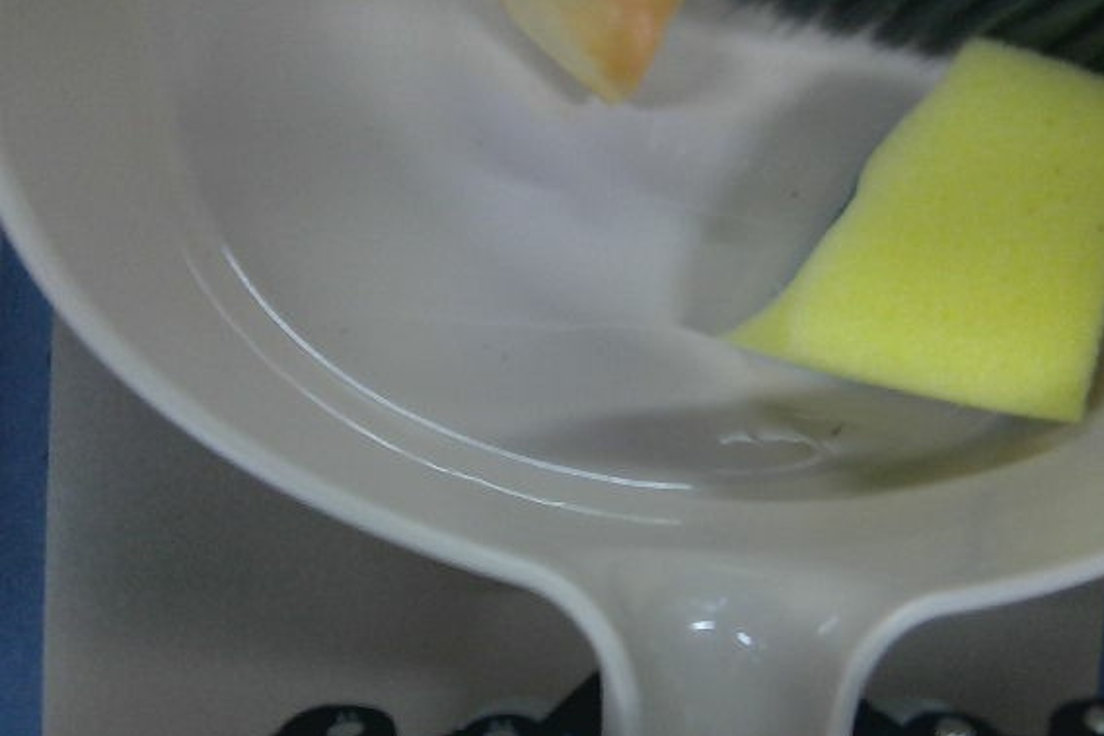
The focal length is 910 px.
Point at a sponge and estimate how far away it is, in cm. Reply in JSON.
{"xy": [962, 279], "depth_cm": 15.6}
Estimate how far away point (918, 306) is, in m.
0.157
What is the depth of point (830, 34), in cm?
18.4
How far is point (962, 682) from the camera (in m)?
0.211
